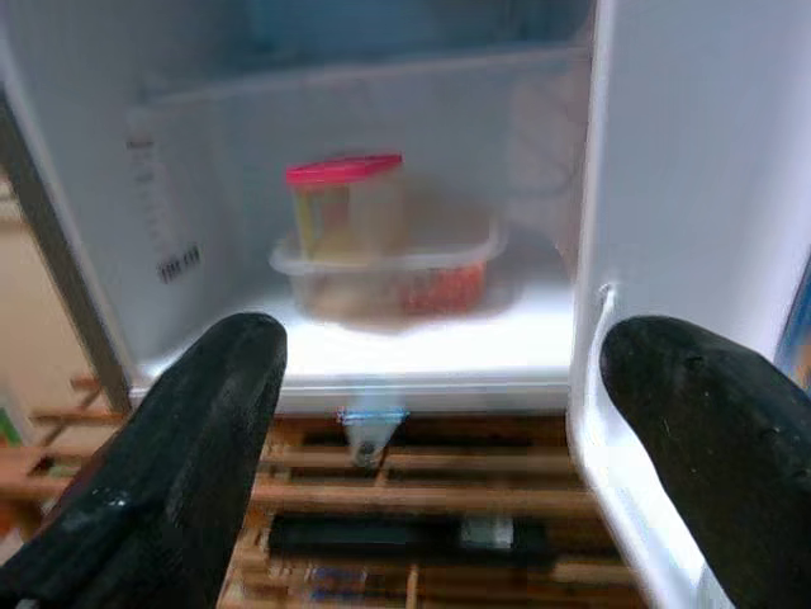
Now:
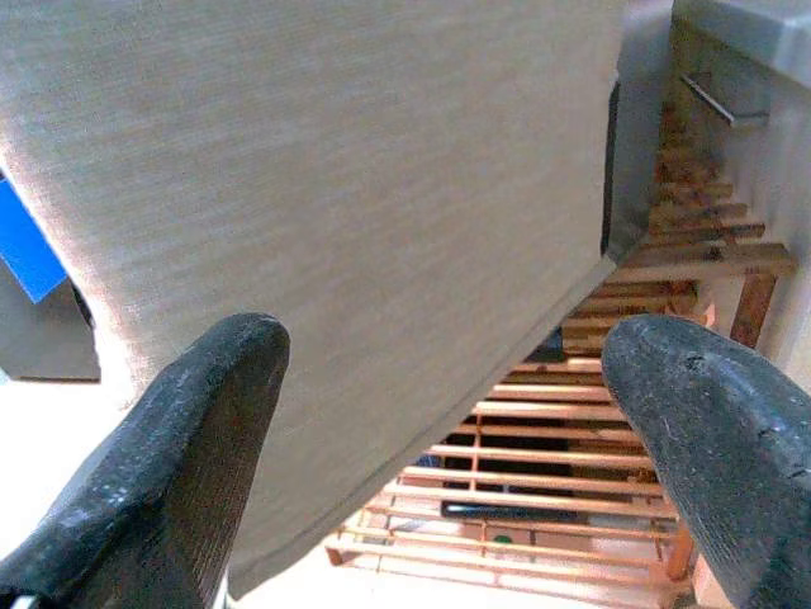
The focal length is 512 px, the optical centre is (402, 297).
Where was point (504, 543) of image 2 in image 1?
out of view
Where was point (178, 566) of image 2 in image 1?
on the gripper
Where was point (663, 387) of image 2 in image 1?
on the gripper
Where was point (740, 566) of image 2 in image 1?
on the gripper
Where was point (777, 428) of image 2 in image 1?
on the gripper
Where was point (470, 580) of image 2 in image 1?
out of view
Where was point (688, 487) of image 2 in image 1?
on the gripper
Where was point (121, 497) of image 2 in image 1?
on the gripper
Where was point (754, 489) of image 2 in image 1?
on the gripper
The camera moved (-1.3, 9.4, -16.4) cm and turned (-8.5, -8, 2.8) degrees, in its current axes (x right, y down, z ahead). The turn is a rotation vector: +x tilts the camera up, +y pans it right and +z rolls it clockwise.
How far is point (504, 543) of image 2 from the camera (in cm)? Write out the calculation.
Match in image 1: out of view, so can't triangulate
Depth by eye ~ 82.2 cm
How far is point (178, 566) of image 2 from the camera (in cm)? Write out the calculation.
Match in image 1: it moves with the camera, so can't triangulate
Depth by eye ~ 6.2 cm
